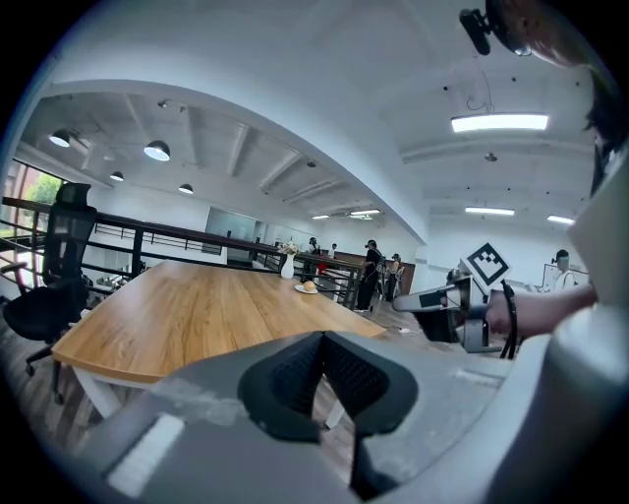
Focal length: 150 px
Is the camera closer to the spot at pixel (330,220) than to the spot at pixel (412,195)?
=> No
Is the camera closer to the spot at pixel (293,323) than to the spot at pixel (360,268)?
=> Yes
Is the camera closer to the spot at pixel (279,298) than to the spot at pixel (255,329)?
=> No
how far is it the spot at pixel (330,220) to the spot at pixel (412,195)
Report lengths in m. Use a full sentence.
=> The actual distance between the spot at pixel (330,220) and the spot at pixel (412,195) is close to 3.89 m.
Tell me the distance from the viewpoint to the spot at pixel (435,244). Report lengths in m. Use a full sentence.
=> The camera sees the spot at pixel (435,244) at a depth of 4.12 m.
